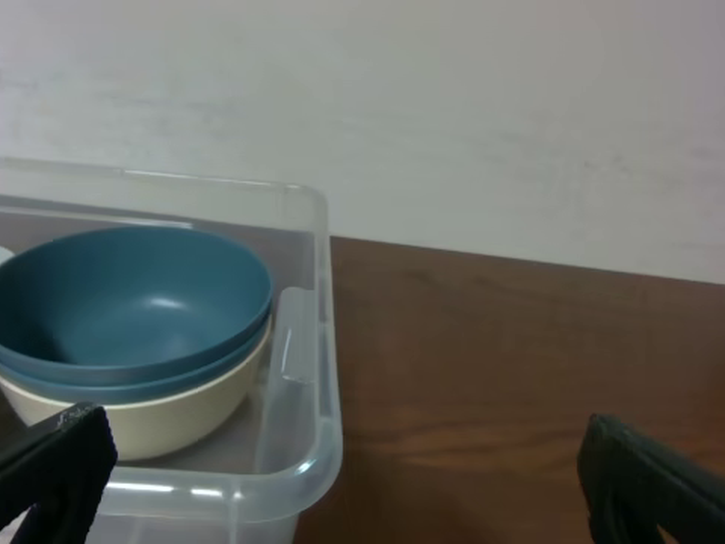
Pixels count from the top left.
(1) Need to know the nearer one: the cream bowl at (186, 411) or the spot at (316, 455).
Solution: The spot at (316, 455).
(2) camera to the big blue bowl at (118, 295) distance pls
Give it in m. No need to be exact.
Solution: 0.34 m.
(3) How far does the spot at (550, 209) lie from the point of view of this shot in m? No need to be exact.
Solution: 0.62 m.
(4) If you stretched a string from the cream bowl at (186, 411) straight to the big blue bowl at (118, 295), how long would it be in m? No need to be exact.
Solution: 0.13 m.
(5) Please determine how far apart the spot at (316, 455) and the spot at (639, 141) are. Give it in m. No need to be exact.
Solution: 0.58 m.
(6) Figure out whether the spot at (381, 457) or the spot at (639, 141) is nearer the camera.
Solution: The spot at (381, 457).
